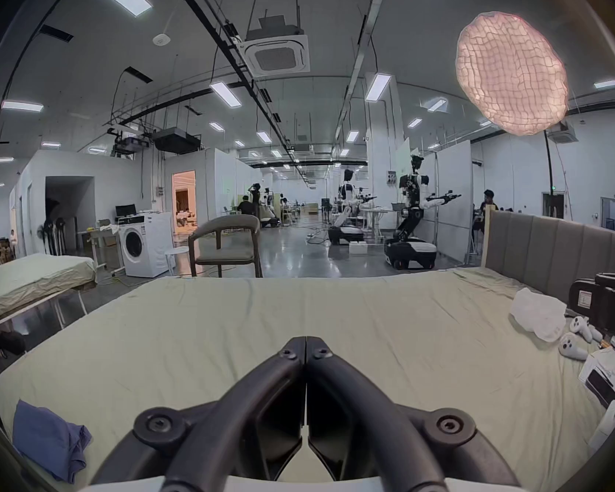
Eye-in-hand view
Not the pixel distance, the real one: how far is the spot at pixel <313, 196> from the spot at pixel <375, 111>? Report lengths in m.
3.69m.

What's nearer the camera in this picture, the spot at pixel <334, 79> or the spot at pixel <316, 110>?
The spot at pixel <334, 79>.

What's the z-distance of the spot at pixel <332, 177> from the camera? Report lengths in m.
7.44m.

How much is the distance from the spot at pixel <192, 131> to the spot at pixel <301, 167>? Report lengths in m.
4.29m.

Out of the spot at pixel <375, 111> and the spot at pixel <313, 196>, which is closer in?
The spot at pixel <375, 111>.

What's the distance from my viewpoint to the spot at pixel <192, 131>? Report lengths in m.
6.02m.

